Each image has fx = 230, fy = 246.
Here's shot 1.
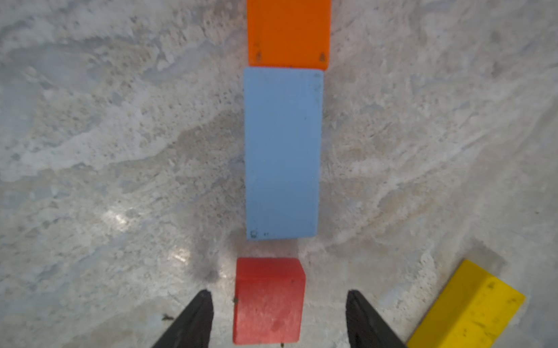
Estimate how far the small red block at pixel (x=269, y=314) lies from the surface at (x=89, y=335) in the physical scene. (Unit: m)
0.083 meters
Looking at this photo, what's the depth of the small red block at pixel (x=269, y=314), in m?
0.098 meters
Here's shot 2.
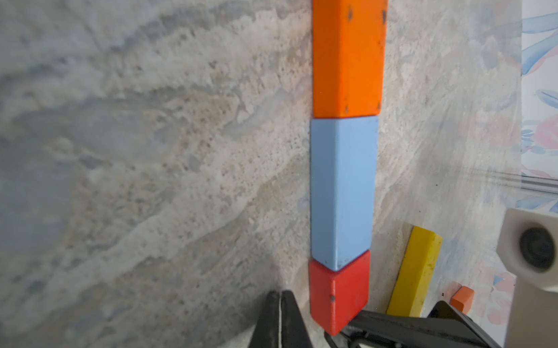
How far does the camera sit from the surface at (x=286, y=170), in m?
0.090 meters
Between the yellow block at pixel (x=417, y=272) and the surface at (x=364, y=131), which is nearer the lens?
the surface at (x=364, y=131)
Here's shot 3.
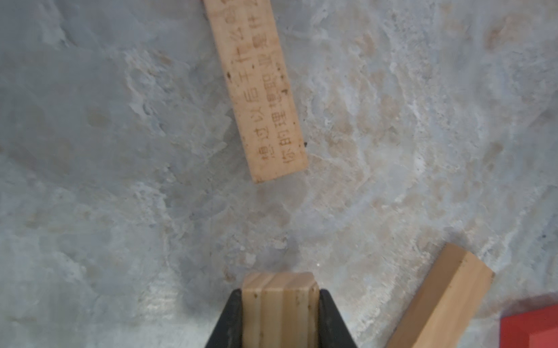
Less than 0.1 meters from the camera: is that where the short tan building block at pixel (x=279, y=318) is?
yes
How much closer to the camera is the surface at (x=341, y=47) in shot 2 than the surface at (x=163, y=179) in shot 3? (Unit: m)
0.021 meters
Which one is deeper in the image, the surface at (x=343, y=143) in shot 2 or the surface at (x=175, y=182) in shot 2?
the surface at (x=343, y=143) in shot 2
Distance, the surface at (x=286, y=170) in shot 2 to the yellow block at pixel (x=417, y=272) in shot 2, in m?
0.149 meters
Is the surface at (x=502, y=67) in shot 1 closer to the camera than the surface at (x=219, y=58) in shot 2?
no
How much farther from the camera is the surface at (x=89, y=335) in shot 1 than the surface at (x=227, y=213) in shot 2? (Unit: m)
0.027 meters
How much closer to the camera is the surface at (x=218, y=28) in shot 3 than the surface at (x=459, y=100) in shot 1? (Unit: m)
0.021 meters
